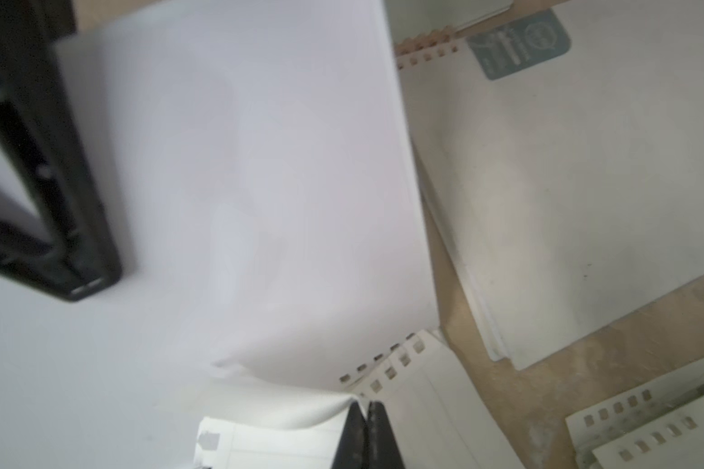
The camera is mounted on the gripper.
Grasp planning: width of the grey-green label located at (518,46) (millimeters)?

about 34 mm

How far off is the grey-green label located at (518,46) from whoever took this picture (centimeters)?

about 20.3 cm

